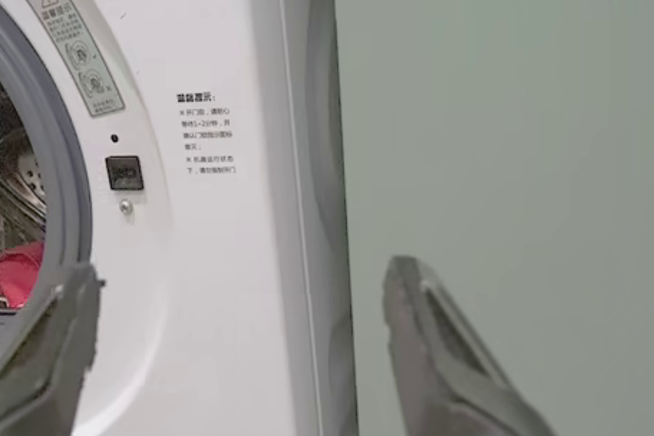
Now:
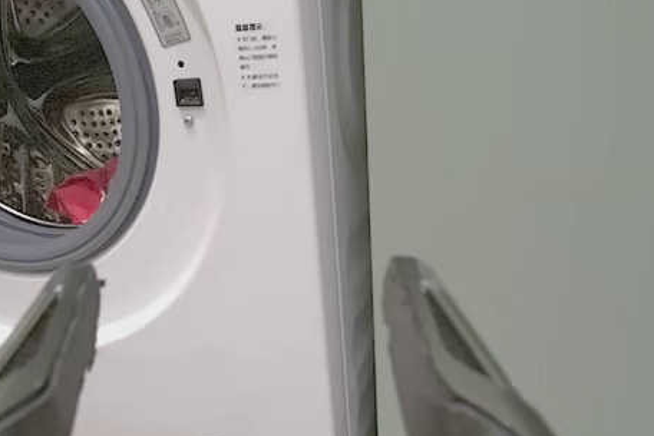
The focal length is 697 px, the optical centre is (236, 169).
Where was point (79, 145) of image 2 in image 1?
[34, 202]
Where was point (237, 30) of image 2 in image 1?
[179, 101]
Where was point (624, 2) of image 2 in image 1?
out of view
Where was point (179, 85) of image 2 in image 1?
[114, 164]
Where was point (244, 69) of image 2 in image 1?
[190, 149]
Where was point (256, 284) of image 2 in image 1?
[212, 407]
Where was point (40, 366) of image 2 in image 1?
on the gripper
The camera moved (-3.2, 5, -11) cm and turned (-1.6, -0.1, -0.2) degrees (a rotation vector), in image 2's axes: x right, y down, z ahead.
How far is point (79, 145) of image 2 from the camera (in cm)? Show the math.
Match in image 1: (34, 202)
Lens distortion: small
Corrected for the turn = (34, 202) rotated by (1.6, 0.1, 0.2) degrees = (35, 182)
Parallax in x = 35 − 79 = -44 px
Pixels from centre = 35 − 236 = -201 px
Depth = (focal length × move right − pixels from centre × move ahead) ÷ parallax = (697 × (-3.2) − (-201) × (-11)) ÷ (-44) = (-2230.4 − 2211) ÷ (-44) = -4441.4 ÷ (-44) = 100.9 cm
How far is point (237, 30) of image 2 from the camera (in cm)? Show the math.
Match in image 1: (179, 101)
Lens distortion: small
Corrected for the turn = (179, 101) rotated by (1.6, 0.1, 0.2) degrees = (180, 81)
Parallax in x = 180 − 237 = -57 px
Pixels from centre = 180 − 236 = -56 px
Depth = (focal length × move right − pixels from centre × move ahead) ÷ parallax = (697 × (-3.2) − (-56) × (-11)) ÷ (-57) = (-2230.4 − 616) ÷ (-57) = -2846.4 ÷ (-57) = 49.9 cm
